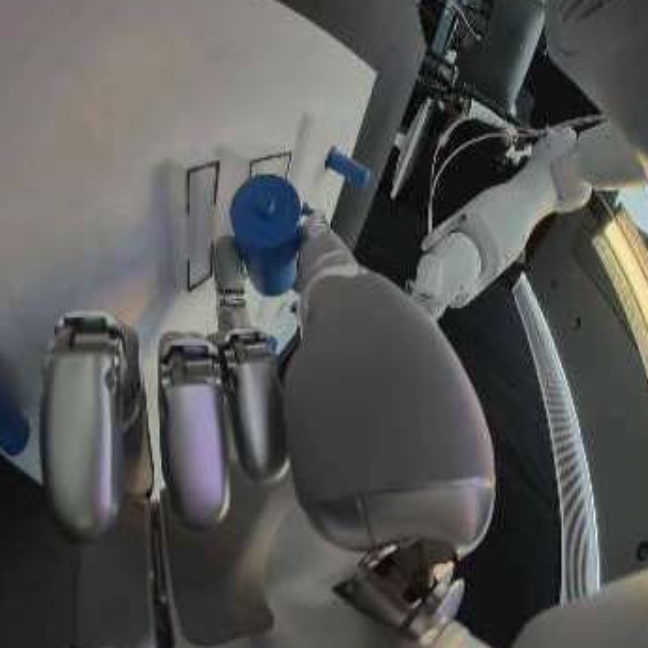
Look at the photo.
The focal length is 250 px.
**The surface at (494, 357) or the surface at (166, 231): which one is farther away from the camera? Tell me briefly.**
the surface at (494, 357)

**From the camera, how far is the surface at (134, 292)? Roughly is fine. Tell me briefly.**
The surface at (134, 292) sits about 4 in away.

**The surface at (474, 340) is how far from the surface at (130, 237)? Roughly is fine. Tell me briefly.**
Estimated: 78 in.

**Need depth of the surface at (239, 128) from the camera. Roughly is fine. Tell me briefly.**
4 in.

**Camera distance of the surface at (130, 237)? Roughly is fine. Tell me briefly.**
Roughly 3 in.

